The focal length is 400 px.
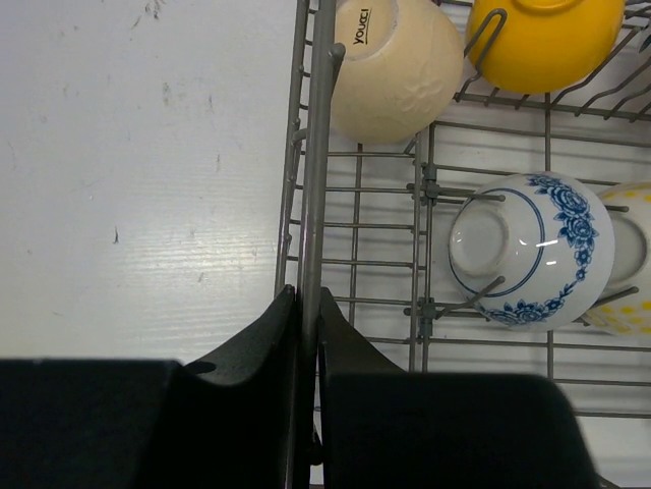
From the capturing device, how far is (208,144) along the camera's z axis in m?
0.351

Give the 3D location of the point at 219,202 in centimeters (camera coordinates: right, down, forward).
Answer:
(-9.1, -3.9, 34.5)

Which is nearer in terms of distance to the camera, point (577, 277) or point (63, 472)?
point (63, 472)

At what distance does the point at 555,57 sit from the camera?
28.4 centimetres

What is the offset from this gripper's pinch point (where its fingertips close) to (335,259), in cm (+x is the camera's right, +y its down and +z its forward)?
(1.5, -0.8, 17.6)

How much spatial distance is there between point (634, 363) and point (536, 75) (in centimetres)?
26.8

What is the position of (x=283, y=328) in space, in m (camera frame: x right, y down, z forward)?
(-0.010, 0.021, 0.101)

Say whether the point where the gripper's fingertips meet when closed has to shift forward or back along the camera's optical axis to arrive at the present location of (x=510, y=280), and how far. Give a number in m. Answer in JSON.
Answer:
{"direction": "forward", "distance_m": 0.113}

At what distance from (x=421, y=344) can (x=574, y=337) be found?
139mm

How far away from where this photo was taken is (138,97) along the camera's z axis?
1.150 feet

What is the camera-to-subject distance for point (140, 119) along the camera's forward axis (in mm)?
348

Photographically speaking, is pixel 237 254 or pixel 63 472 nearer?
pixel 63 472

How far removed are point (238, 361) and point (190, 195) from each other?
11.42 inches

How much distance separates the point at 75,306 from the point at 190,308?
3.66 inches

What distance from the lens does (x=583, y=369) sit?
1.143ft

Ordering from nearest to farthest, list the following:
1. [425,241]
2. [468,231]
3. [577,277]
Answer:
[577,277], [468,231], [425,241]

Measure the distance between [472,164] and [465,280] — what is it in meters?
0.118

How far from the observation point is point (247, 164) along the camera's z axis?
352mm

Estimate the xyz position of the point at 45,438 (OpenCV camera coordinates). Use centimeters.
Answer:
(-2.1, 1.4, 3.0)

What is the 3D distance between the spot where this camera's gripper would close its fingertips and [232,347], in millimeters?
63

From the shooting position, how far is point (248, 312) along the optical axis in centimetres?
33.6

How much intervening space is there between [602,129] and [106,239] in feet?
1.482

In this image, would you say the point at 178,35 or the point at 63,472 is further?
the point at 178,35

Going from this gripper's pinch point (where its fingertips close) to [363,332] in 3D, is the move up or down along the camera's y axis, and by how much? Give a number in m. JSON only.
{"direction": "down", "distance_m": 0.053}

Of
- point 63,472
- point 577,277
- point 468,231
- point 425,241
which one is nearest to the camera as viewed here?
point 63,472

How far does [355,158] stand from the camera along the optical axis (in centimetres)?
33.6

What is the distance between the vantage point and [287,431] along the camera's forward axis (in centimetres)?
9.1
